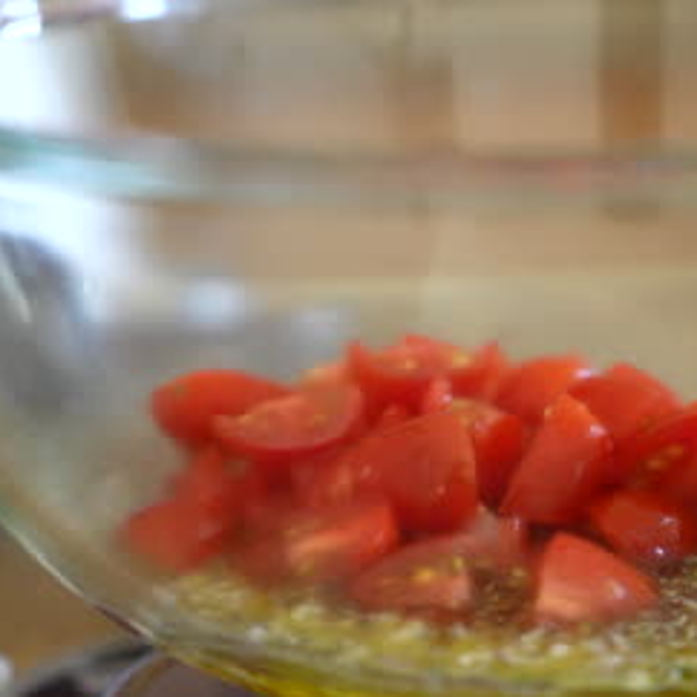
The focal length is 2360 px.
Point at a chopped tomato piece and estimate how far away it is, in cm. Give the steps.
Location: (292, 424)
Opposite edges: (220, 439), (361, 410)
Span in the image = sqrt((361 - 220)^2 + (439 - 410)^2) = 144 px
Physical span ≈ 2.4 cm
Depth = focal length * physical span / span in the image = 2360 * 2.4 / 144 = 39.3 cm
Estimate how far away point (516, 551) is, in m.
0.367
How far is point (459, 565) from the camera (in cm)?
36.2
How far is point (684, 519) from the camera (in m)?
0.371
